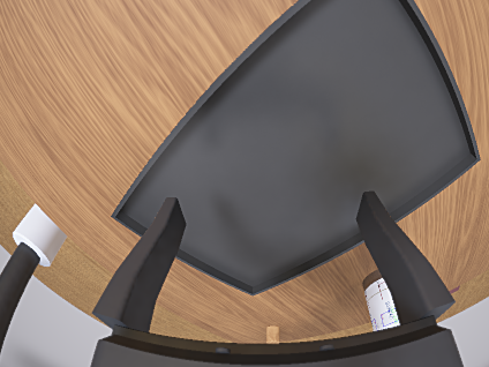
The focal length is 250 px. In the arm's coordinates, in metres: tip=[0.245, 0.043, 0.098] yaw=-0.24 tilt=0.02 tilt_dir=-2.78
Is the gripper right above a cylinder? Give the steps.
Cylinder: at (272, 334)
Spot straight below the gripper: (270, 166)
Gap right in the picture ≈ -0.002 m
Gap up in the picture ≈ -0.349 m
Picture right, in the arm's axes = (cos(yaw), sin(yaw)) = (cos(-0.24), sin(-0.24)) = (0.971, -0.238)
Picture up, in the arm's axes = (-sin(yaw), cos(yaw)) = (0.238, 0.971)
Move = gap right * picture right + gap up * picture up = -0.002 * (0.971, -0.238) + (-0.349) * (0.238, 0.971) = (-0.085, -0.338) m
Goal = tip + move = (0.245, 0.043) + (-0.085, -0.338) = (0.160, -0.295) m
Length of the move = sqrt((-0.085)^2 + (-0.338)^2) = 0.349 m
Lined up (within 0.02 m)? 0.349 >= 0.02, so no
